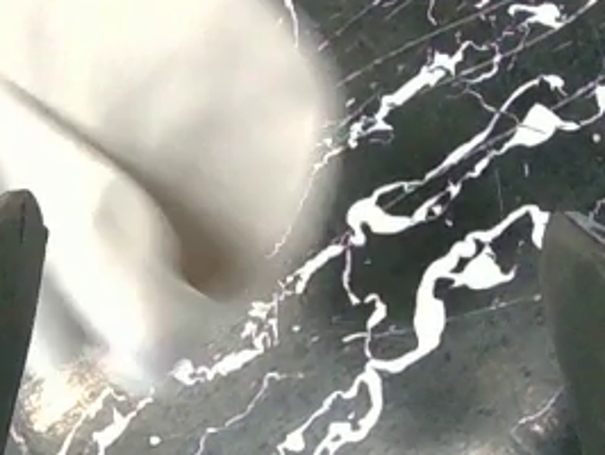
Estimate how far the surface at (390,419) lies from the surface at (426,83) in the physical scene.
The direct distance between the surface at (426,83) and the surface at (390,419) works out to 13.5 centimetres.
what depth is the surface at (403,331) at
The distance between the lens and the surface at (403,331) is 35.4 centimetres.
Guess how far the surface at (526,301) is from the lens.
The estimated depth of the surface at (526,301) from the camera is 34.3 centimetres.
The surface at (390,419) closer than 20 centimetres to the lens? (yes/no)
no
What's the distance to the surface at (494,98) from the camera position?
The camera sees the surface at (494,98) at a depth of 36.0 centimetres.
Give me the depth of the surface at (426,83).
Along the camera's viewing axis, the surface at (426,83) is 37.0 centimetres out.
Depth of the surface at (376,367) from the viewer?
The distance from the camera to the surface at (376,367) is 35.4 centimetres.
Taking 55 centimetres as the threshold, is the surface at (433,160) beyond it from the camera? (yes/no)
no
